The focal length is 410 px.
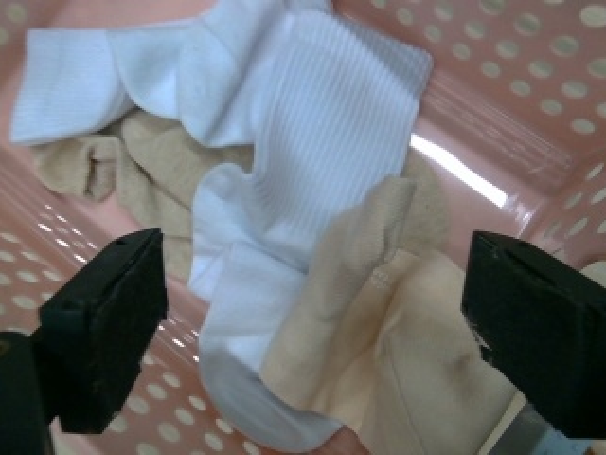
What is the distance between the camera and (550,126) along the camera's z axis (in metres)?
0.190

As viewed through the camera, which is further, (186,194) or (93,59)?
(93,59)

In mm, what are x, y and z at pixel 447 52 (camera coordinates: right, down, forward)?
(66, -80, 192)

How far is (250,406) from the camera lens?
0.178 metres

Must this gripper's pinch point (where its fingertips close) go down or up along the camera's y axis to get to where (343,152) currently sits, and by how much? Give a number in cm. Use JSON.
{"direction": "up", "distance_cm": 4.0}

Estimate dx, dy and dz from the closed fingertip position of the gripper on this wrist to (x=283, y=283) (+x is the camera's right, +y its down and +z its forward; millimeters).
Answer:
(-11, 18, 67)

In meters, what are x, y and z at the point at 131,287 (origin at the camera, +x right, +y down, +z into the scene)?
(-0.032, 0.011, 0.074)

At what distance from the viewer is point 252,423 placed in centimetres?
17.5

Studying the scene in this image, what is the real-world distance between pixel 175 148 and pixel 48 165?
74 millimetres

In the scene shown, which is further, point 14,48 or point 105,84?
point 14,48

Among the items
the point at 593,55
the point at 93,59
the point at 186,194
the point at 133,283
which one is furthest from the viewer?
the point at 93,59

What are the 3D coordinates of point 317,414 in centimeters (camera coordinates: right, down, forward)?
(0.6, 8.3, 18.4)

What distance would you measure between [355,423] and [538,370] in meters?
0.119

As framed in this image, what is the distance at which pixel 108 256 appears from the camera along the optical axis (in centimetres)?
7.9

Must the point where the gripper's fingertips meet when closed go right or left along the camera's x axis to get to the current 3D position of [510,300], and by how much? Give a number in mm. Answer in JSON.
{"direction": "right", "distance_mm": 37}

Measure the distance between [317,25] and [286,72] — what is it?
2.9cm

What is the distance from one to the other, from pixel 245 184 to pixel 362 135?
63 millimetres

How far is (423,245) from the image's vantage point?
0.627 ft

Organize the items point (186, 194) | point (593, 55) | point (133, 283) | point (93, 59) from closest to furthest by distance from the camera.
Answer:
point (133, 283) → point (593, 55) → point (186, 194) → point (93, 59)

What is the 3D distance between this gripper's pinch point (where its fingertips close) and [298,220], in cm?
6.4

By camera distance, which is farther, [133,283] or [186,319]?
[186,319]

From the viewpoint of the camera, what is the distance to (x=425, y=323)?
0.497ft

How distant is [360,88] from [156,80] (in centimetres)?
9.2

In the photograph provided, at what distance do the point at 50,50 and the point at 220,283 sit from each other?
157 mm

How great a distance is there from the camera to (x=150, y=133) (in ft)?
0.611

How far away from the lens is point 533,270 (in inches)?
3.04

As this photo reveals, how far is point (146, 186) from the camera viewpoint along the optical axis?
0.624 feet
